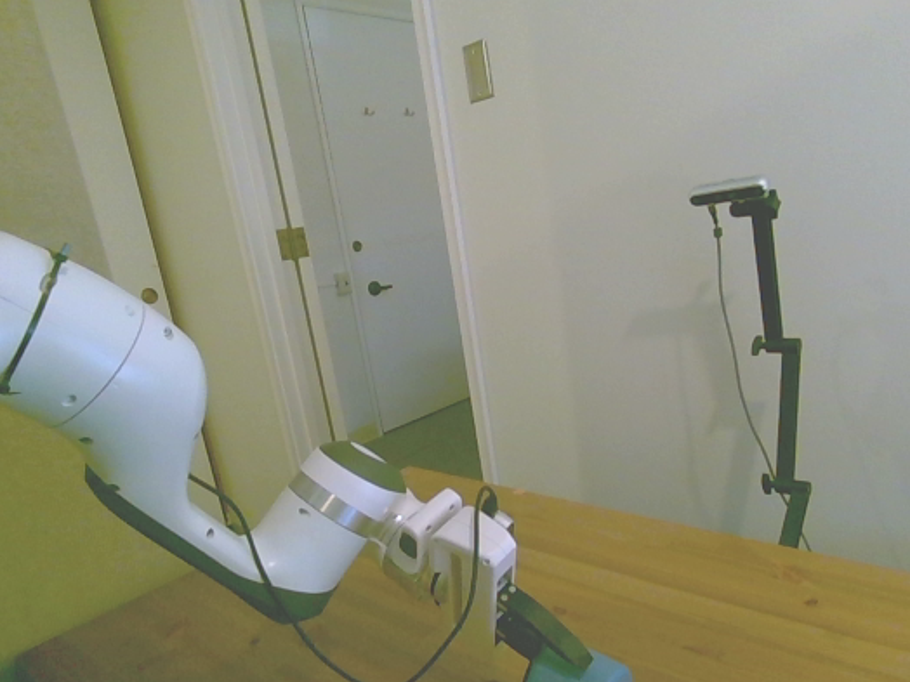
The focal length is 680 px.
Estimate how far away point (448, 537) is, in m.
0.62
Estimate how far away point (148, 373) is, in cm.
47.5
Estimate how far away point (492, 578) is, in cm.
62.5
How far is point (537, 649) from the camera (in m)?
0.66
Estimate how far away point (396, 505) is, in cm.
69.5
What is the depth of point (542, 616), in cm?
63.4
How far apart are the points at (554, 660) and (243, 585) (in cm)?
29.4
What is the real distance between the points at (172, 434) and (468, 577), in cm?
29.3
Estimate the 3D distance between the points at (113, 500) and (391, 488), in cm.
23.7
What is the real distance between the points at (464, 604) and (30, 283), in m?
0.46
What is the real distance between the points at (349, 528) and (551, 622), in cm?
20.7
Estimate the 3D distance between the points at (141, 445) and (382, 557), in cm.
28.0
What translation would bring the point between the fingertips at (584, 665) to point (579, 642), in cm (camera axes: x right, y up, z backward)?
-0.6, 2.5, 1.0
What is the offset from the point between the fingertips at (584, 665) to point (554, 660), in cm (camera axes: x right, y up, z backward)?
-2.6, -0.3, -1.9
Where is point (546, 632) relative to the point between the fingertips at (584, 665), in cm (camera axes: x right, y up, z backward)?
-3.6, 3.4, 0.9
